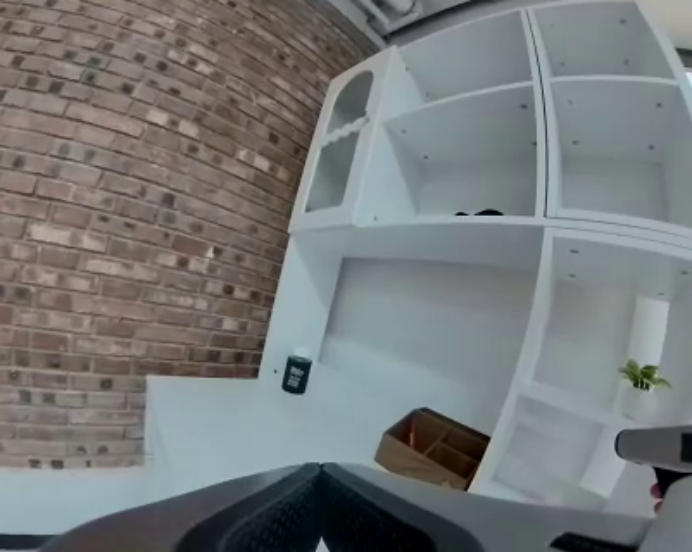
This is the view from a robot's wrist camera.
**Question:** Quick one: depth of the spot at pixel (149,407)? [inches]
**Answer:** 18.6 inches

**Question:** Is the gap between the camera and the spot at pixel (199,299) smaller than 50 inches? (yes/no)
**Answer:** yes

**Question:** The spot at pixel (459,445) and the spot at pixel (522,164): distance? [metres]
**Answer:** 0.711 metres

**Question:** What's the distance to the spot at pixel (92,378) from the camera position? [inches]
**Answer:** 20.1 inches

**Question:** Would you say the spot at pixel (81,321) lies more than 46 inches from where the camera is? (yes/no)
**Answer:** no

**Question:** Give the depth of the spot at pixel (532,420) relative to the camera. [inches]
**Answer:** 18.2 inches

